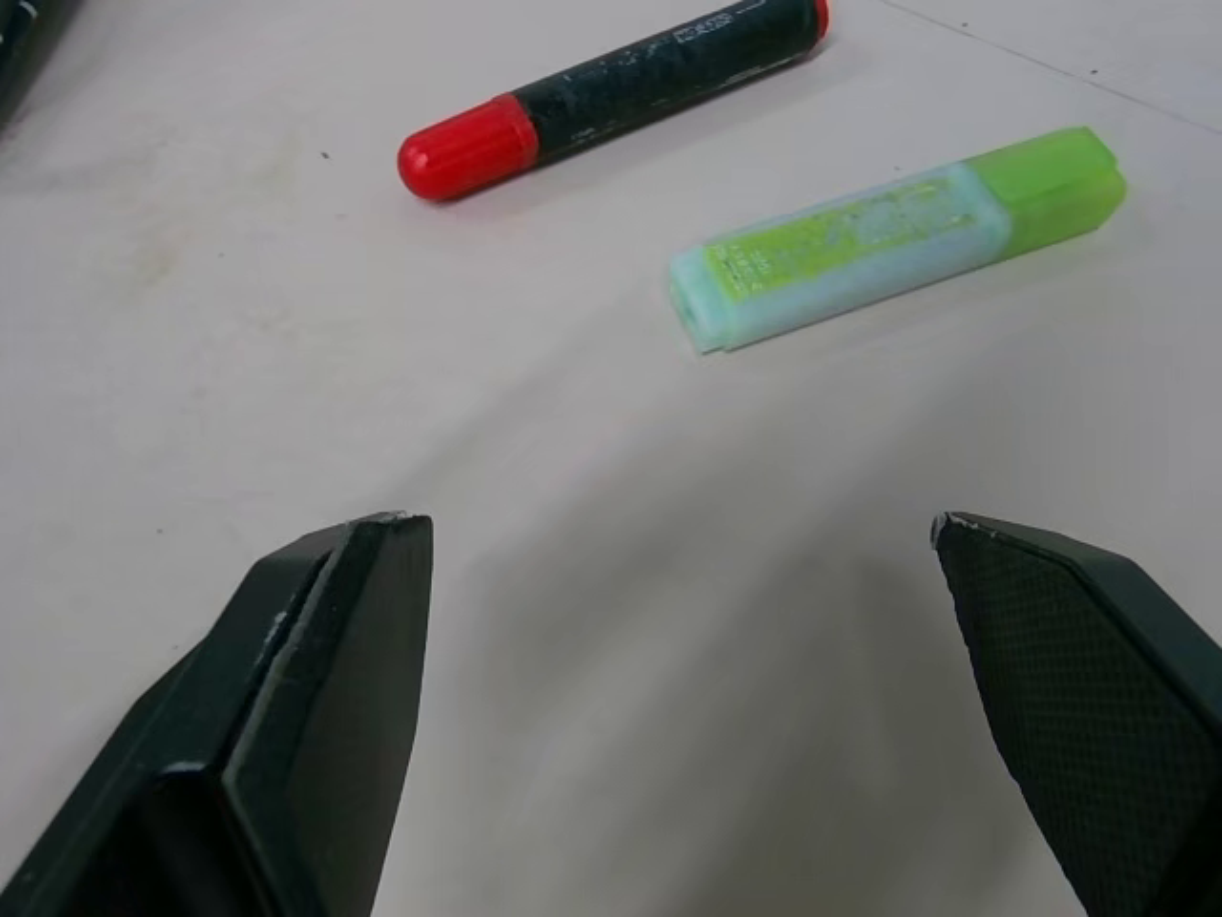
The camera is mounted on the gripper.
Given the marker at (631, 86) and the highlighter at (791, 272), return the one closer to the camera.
The closer one is the highlighter.

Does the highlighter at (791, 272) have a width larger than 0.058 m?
No

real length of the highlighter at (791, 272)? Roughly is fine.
0.10 m.

